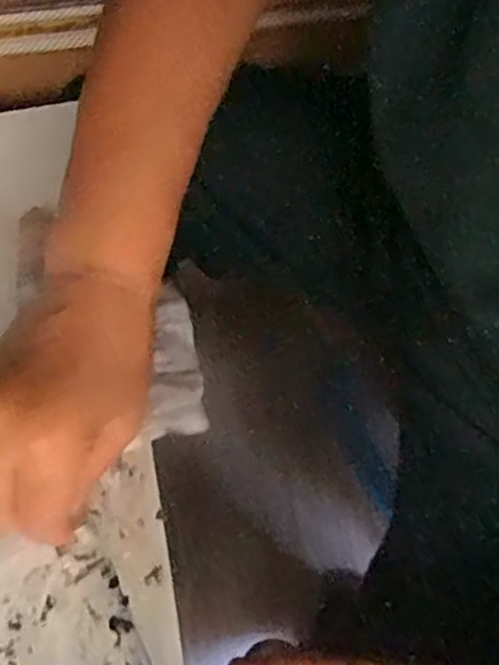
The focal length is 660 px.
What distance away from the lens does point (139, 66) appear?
0.280 meters

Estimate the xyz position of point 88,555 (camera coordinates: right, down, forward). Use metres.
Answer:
(-0.076, 0.100, 0.318)

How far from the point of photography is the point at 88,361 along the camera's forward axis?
0.893ft

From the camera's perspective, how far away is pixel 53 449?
0.842 feet

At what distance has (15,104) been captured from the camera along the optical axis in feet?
1.877

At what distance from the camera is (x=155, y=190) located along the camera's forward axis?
292 mm

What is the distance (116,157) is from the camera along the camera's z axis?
28.6cm

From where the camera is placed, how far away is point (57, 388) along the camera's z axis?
26.3 centimetres

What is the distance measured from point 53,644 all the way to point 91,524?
5.0 cm

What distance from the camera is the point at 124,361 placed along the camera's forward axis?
0.281 m

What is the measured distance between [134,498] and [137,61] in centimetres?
20.6

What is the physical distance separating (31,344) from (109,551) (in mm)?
106

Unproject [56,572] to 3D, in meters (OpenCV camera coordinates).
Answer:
(-0.090, 0.107, 0.314)

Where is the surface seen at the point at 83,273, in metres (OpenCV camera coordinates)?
(-0.074, -0.027, 0.286)

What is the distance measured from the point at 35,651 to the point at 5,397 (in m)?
0.117

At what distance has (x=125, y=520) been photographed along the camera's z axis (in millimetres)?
326

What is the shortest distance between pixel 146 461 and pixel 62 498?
0.077 meters

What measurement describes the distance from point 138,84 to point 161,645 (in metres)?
0.244
